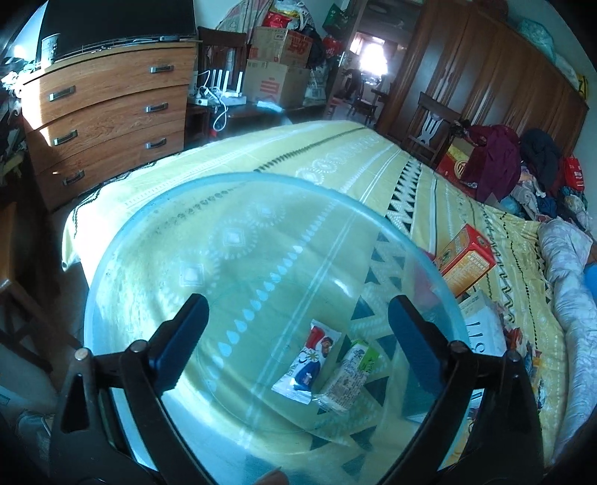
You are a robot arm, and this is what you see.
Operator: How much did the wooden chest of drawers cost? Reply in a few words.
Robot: Can't tell from the photo.
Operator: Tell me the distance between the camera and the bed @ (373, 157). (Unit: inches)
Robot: 32.6 inches
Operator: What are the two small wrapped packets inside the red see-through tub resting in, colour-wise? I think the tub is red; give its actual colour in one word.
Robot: Blue
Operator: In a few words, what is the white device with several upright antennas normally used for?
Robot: Providing wireless internet.
